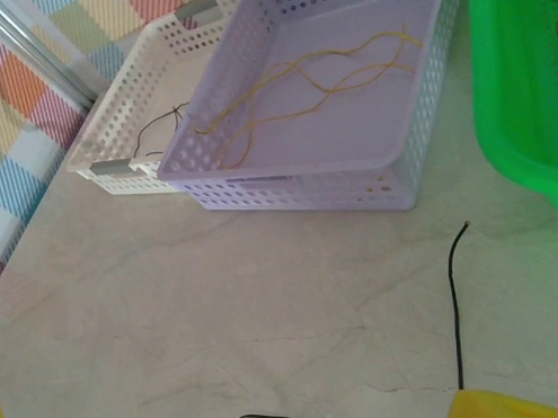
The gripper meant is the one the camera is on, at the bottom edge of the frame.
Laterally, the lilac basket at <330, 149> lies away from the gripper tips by 11.5 cm to the right.
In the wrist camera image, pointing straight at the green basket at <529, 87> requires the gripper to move up.
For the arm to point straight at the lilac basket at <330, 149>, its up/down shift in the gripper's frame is 3.7 cm down.
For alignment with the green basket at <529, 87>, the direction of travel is right.
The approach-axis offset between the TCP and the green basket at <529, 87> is 30.7 cm.
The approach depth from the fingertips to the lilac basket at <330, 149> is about 39.1 cm.
